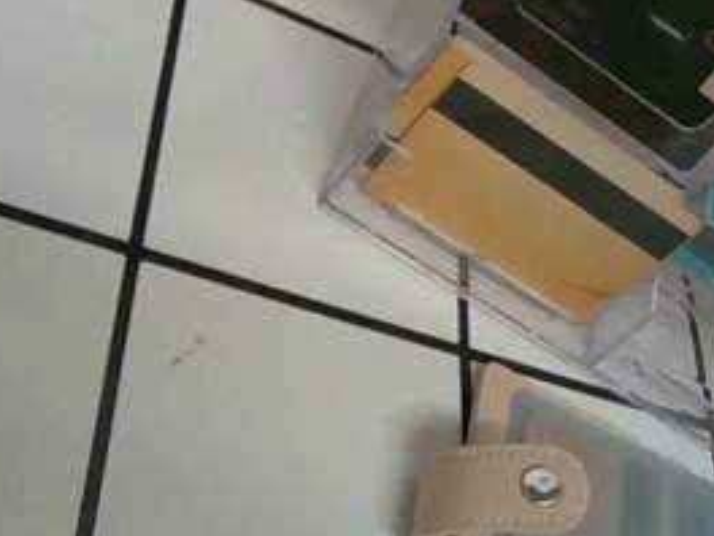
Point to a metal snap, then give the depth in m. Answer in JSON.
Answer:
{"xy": [542, 488], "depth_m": 0.267}

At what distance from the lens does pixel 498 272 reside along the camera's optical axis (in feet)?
1.07

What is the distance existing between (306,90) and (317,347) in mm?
84

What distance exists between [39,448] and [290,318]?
7.4 cm

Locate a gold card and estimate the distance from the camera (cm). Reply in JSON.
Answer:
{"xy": [531, 180], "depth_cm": 30.2}

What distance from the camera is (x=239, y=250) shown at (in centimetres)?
28.4

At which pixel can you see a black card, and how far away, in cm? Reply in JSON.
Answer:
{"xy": [631, 14], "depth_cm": 30.0}

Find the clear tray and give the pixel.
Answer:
(409, 28)

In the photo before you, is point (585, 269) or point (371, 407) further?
point (585, 269)

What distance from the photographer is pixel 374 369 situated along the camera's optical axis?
0.950 feet

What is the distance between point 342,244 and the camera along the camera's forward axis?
30.3 centimetres

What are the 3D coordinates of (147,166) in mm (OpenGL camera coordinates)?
(-54, 27, -280)

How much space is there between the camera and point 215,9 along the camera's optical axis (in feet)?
1.04

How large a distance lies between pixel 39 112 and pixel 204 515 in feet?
0.35

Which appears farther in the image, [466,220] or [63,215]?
[466,220]

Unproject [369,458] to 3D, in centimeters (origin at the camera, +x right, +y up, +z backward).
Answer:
(0.4, -4.7, -27.6)

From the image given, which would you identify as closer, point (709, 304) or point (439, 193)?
point (439, 193)

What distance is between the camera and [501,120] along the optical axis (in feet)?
0.95

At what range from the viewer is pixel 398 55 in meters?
0.33

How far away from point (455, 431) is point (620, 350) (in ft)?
0.25

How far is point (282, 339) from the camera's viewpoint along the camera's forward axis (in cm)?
27.8
